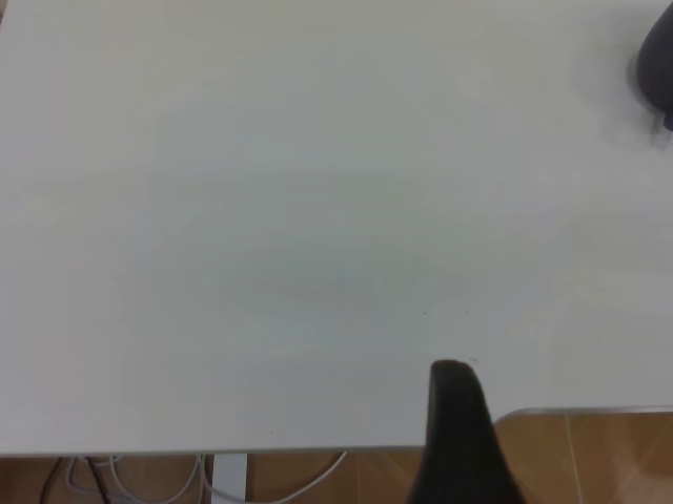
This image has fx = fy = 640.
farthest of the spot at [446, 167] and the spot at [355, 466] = The spot at [355, 466].
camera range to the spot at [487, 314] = 0.49 m.
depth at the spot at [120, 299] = 0.50 m.
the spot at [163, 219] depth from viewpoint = 0.53 m.
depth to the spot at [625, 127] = 0.57 m.
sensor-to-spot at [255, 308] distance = 0.50 m.
